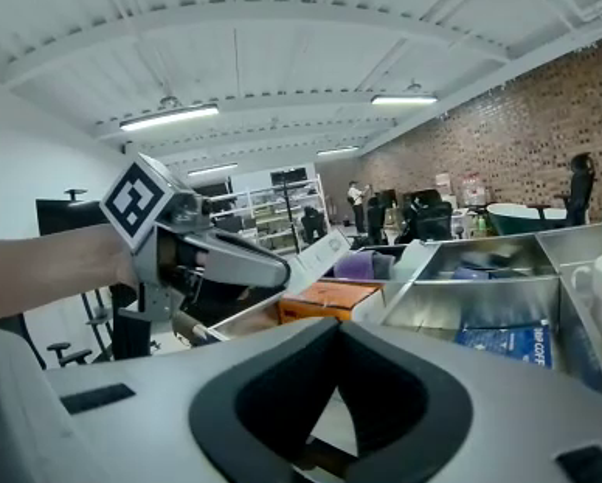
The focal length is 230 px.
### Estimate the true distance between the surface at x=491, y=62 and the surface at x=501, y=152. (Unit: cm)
140 centimeters

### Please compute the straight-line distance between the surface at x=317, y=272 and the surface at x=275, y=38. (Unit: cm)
256 centimeters

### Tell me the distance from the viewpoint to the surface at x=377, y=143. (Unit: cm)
410 centimeters

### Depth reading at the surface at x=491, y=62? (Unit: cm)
207 centimeters

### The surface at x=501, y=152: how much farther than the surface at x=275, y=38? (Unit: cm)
70 centimeters

